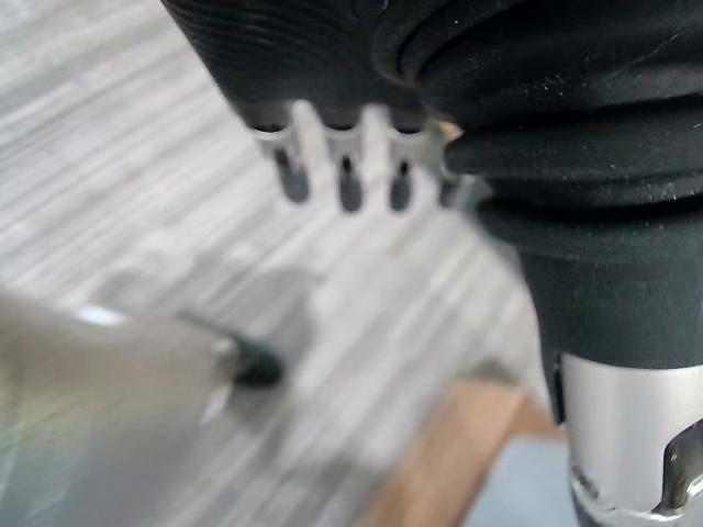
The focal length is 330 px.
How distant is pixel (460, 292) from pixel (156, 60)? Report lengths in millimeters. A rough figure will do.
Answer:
694
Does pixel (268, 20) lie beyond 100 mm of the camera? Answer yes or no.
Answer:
No.
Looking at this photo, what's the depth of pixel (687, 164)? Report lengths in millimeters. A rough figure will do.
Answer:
49
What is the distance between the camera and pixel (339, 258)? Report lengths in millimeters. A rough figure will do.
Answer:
607
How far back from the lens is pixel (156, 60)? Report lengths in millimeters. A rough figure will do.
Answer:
569
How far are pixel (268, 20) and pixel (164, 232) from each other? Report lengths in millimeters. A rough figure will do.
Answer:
532
